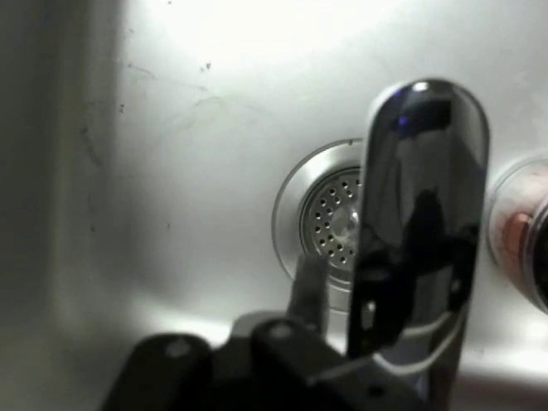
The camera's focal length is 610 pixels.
1. Distance of the spot at pixel 483,11 relative to the drain at 324,214 in millimetres?
168
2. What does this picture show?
It shows a metal sink seen from above, with a round drain, a shiny faucet in front of it, a clear container at the right edge and dark gripper parts at the bottom.
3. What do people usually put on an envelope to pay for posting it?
A postage stamp
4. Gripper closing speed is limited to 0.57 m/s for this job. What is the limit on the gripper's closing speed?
The gripper's closing speed is limited to 0.57 m/s.
5. From this vantage point, how far off is the spot at pixel 162,329 in millimetres?
417
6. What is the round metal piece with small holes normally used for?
It lets water drain away while catching bits of food.
7. From this vantage point, how far off is the drain at 324,214 in millimetres?
407
